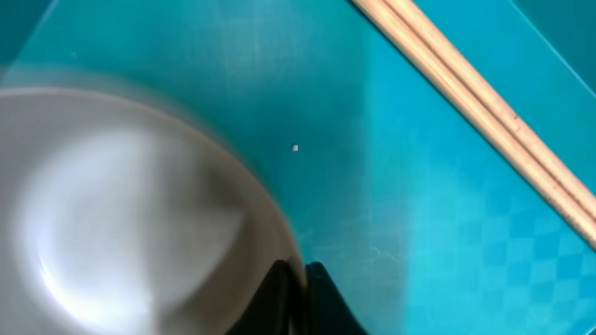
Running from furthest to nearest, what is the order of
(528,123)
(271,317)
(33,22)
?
(528,123) → (33,22) → (271,317)

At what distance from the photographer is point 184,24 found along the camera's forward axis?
106 mm

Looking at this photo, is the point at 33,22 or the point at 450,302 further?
the point at 450,302

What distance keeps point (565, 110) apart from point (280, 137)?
0.119 m

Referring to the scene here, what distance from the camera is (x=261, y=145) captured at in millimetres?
118

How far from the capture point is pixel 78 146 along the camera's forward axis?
0.360 ft

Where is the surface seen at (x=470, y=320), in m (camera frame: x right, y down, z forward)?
(0.083, 0.074, 0.145)

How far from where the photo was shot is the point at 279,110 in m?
0.116

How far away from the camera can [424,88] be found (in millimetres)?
118

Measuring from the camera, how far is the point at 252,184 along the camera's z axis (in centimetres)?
12.1

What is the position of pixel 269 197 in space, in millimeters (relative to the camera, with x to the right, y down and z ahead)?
(-12, 12, 123)

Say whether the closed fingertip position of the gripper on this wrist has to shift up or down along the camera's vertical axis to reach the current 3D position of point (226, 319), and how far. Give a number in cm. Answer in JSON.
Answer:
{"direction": "down", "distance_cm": 3.1}

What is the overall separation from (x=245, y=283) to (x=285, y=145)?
2.40 inches

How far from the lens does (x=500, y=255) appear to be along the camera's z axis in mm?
138

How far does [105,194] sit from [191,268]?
4.4 centimetres

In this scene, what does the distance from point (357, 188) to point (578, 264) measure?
4.57 inches

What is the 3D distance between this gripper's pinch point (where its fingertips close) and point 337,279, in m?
0.046

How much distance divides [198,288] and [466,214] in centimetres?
11.9

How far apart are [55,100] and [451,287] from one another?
7.05 inches

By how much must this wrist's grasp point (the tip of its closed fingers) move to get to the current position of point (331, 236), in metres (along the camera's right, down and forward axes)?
(0.015, -0.004, 0.034)

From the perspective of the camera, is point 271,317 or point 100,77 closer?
point 271,317

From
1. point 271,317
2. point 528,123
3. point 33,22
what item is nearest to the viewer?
point 271,317

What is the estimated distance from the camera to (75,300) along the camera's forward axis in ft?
0.400

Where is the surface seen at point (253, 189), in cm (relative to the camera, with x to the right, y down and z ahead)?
(-1.8, 0.8, 12.1)

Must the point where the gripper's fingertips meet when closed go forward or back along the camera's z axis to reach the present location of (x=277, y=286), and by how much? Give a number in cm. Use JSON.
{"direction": "back", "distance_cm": 2.1}

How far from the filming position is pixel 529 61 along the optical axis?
0.389 feet

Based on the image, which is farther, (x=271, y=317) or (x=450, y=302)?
(x=450, y=302)
